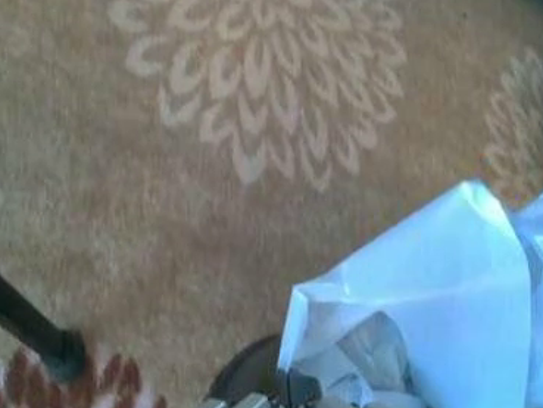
1. The garbage bag near (477, 312) or pixel (186, 361): which one is nearer the camera?
Closer: the garbage bag near (477, 312)
2. Say the depth of pixel (93, 229). I need it in centimetres.
45.1 cm or so.
3. camera to pixel (240, 114) distance pls
I need it in centimetres.
Its depth is about 55.9 cm.
4. What's the distance from my viewpoint to pixel (105, 361)? I need it in centimetres.
Looks like 42.1 cm.
